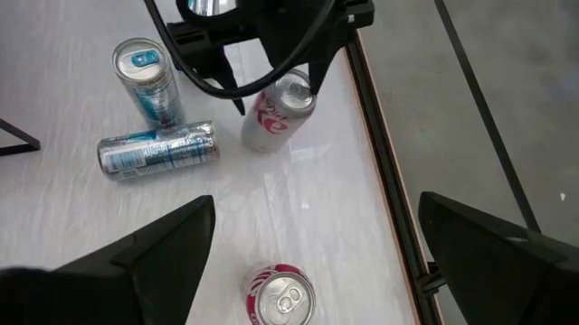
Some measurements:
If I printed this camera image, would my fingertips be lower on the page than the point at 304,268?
no
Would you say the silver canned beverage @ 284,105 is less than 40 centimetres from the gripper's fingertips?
yes
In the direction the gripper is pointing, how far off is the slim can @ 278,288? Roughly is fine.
4 inches
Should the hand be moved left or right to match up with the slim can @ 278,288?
left
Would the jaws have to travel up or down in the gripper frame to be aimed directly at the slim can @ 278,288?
down
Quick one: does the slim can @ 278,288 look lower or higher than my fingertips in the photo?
lower
